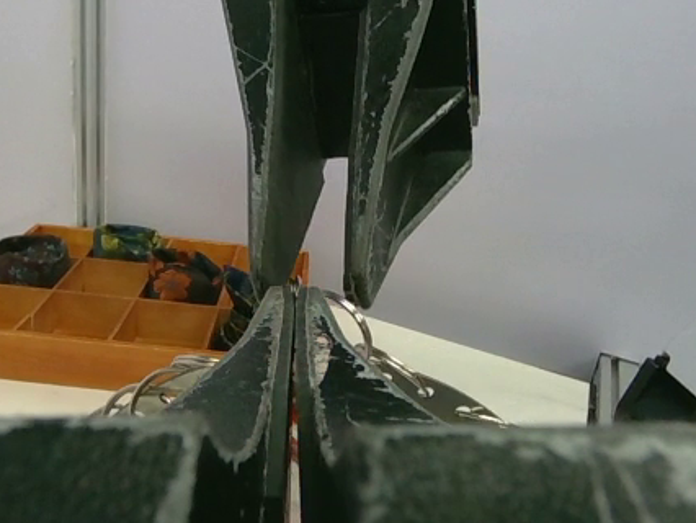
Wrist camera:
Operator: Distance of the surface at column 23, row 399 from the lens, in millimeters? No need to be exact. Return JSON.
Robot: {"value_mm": 544}
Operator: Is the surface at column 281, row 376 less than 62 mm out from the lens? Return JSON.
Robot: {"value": false}
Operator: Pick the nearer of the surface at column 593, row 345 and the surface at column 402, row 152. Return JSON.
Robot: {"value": "surface at column 402, row 152"}
